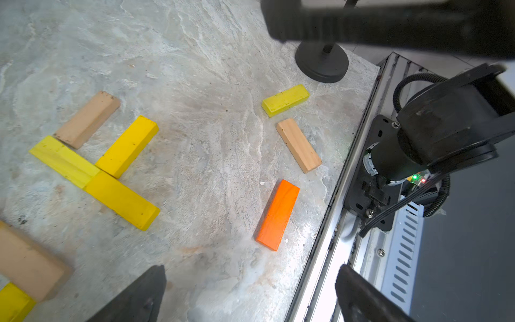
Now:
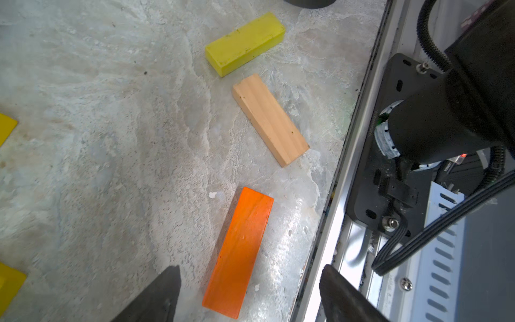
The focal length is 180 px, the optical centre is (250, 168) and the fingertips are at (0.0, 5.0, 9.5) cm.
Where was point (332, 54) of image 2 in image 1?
[337, 111]
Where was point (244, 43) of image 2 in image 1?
[285, 100]
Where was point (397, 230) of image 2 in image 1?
[375, 216]
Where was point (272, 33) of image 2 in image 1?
[302, 96]
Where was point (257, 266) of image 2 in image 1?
[287, 228]
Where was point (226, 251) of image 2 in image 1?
[271, 213]
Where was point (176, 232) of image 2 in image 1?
[240, 200]
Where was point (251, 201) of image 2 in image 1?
[287, 187]
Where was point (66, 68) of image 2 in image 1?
[184, 103]
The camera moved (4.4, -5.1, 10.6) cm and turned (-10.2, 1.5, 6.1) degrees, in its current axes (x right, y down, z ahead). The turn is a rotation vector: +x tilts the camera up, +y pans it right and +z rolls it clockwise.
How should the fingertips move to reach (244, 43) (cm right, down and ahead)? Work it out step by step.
In image 1: (285, 100)
Lens distortion: small
With the camera's turn undone = (285, 100) rotated by (10.2, -1.5, -6.1) degrees = (273, 57)
Shift in x = 273 - 244 = 29 px
Pixels from centre = 273 - 250 = 23 px
Depth = (focal length * move right - pixels from centre * move ahead) / shift = (180 * 4.4 - 23 * 10.6) / 29 = (792 - 243.8) / 29 = 548.2 / 29 = 18.9 cm
Right of the camera: about -0.6 cm
Down from the camera: about -12.3 cm
Offset = (right, down, depth) - fingertips = (-0.6, -12.3, 18.9) - (0.0, 5.0, 9.5) = (-0.6, -17.3, 9.4) cm
Between the fingers? no
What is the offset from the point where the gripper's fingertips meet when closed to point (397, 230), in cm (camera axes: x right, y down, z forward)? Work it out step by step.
In image 1: (375, 216)
Lens distortion: small
With the camera's turn undone = (375, 216) rotated by (10.2, -1.5, -6.1) degrees = (368, 170)
Shift in y = 170 - 230 = -60 px
Pixels from centre = 170 - 168 = 2 px
Depth = (focal length * move down - pixels from centre * move ahead) / shift = (180 * (-5.1) - 2 * 10.6) / (-60) = (-918 - 21.2) / (-60) = -939.2 / (-60) = 15.7 cm
Right of the camera: about 12.9 cm
Down from the camera: about 5.1 cm
Offset = (right, down, depth) - fingertips = (12.9, 5.1, 15.7) - (0.0, 5.0, 9.5) = (12.9, 0.1, 6.2) cm
Between the fingers? no
